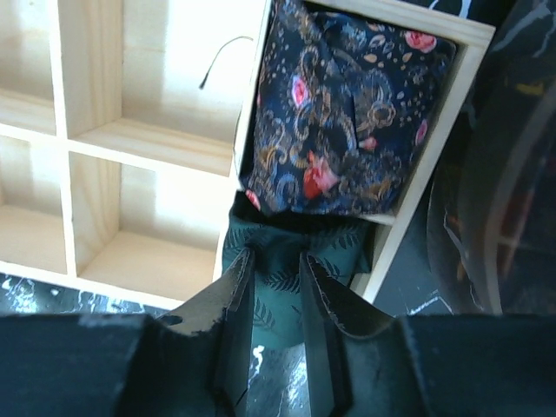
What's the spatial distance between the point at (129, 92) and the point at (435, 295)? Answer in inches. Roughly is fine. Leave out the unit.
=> 9
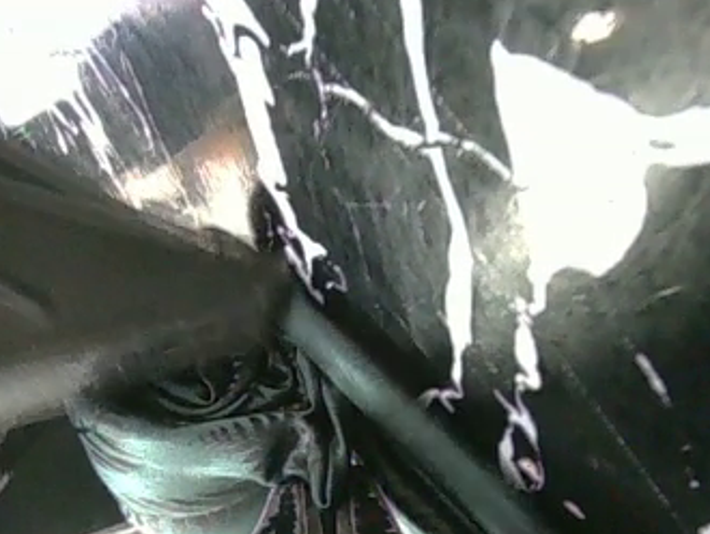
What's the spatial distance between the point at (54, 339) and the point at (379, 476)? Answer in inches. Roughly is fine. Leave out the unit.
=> 2
